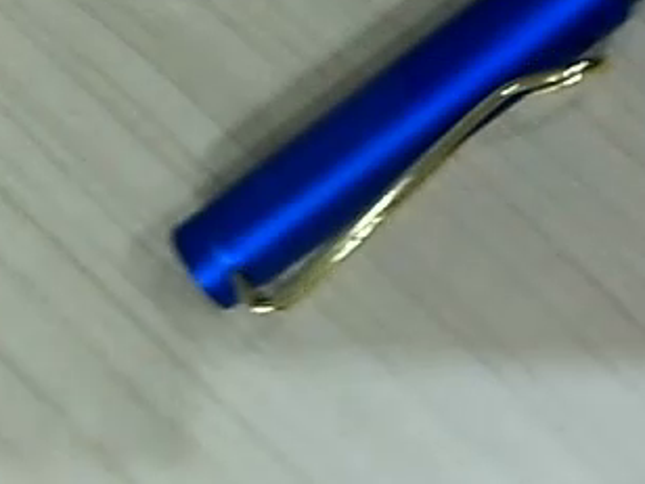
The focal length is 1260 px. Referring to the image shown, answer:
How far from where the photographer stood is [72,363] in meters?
0.179

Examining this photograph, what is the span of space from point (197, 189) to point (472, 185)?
0.039 m

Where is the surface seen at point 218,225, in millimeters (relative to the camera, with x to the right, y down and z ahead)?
(-14, -2, 166)

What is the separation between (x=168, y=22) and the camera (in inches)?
6.92

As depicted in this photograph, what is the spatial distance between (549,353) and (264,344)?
40 millimetres

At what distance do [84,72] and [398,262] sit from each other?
53mm

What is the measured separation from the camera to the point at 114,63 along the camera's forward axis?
176 millimetres

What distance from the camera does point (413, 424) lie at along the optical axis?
0.562ft

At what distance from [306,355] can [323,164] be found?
29mm

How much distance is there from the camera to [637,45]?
167 mm

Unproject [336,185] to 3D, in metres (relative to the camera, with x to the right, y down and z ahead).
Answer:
(0.002, -0.007, 0.164)

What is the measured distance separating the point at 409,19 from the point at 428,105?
0.064ft

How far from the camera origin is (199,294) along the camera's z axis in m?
0.177

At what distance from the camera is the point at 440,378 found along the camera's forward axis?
171 millimetres

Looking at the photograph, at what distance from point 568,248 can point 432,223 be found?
19mm

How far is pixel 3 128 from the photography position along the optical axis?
0.586 ft

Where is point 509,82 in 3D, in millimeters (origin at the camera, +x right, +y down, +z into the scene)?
(25, -21, 163)

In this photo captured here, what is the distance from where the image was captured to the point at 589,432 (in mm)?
165
